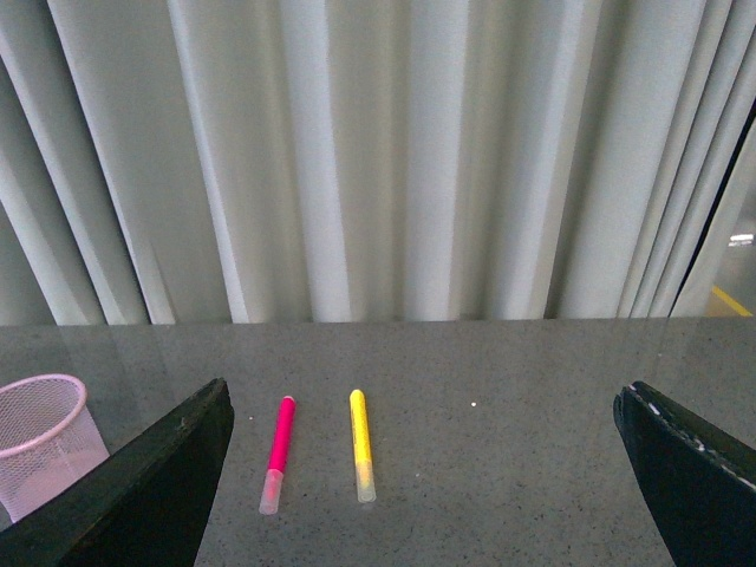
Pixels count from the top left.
What lateral offset do the fingertips have to make up to be aligned with the pink pen?
0.102 metres to the left

gripper pushed 0.12 metres where it points... still short of the pink pen? Return a boolean.
true

